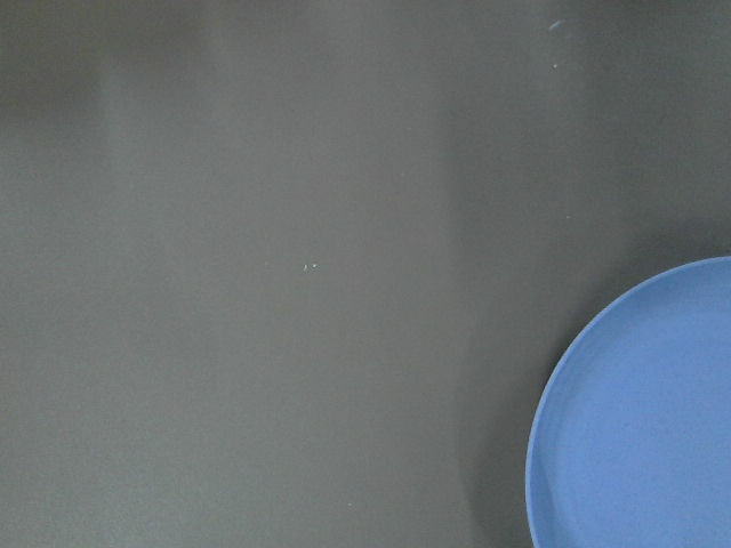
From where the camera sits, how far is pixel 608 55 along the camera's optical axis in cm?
29.3

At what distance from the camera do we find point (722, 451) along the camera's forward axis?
278 mm

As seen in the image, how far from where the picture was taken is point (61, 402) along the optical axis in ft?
0.929

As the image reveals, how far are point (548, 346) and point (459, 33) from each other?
178 mm

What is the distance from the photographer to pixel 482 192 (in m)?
0.289

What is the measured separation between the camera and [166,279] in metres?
0.286

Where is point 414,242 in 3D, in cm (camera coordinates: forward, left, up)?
(28.8, -2.6, 1.9)

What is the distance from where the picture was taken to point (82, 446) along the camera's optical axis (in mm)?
283

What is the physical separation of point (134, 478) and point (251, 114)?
0.205 m

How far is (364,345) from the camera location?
28.7cm

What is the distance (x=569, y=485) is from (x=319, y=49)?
268 millimetres

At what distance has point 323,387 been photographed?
0.937 feet

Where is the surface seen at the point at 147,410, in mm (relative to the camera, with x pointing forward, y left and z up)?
(284, 117, -71)

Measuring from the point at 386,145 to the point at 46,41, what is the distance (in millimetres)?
194

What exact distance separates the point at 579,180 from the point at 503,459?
0.157 m

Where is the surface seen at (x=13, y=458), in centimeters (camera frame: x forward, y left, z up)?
(28.2, 18.8, -9.7)

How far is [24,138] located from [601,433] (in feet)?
1.135

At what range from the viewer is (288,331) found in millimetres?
286
